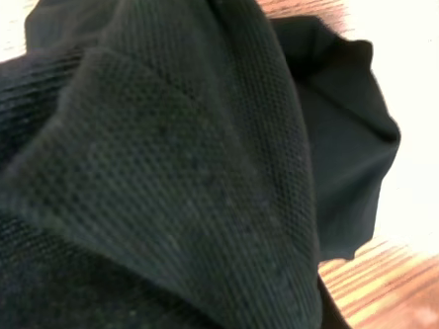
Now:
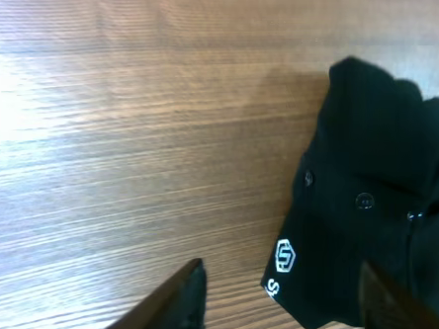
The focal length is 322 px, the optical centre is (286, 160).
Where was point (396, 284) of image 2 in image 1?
on the gripper
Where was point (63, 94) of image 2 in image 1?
out of view
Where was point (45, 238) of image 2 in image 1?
out of view
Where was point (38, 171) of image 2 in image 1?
out of view
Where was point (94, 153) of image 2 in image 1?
out of view
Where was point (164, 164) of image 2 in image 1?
out of view
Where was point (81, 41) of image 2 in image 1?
out of view
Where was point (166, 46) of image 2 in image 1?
out of view
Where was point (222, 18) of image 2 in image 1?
out of view
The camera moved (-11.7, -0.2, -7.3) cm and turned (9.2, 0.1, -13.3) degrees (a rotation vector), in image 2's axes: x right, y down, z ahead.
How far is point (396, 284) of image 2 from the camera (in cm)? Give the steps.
Match in image 1: it moves with the camera, so can't triangulate
Estimated depth ≈ 7.6 cm
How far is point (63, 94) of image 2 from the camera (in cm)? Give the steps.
Match in image 1: out of view, so can't triangulate
Estimated depth ≈ 20.1 cm
